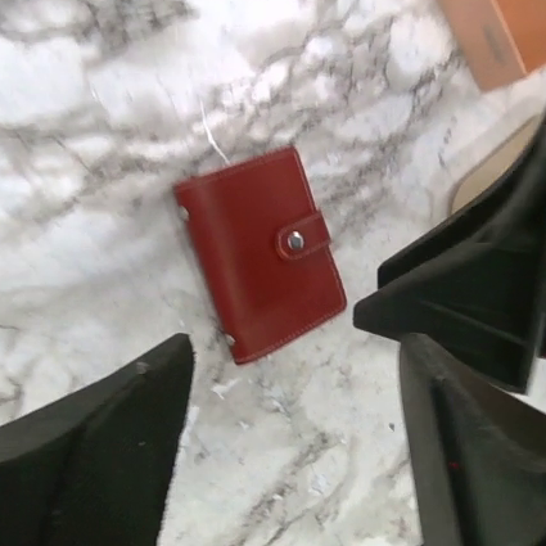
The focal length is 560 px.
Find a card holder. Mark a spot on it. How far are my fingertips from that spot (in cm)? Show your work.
Where the fingertips would meet: pixel (295, 345), depth ≈ 14.9 cm
Card holder: pixel (255, 222), depth ≈ 30.5 cm
Forward = object depth − fingertip depth = 30.5 − 14.9 = 15.6 cm
Right of the fingertips ≈ -3.0 cm
Down from the fingertips ≈ -4.7 cm
Distance = √(forward² + right² + down²) = √(15.6² + (-3.0)² + (-4.7)²) = 16.6 cm
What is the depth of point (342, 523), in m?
0.358
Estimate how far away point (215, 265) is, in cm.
29.5
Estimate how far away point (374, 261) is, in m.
0.377
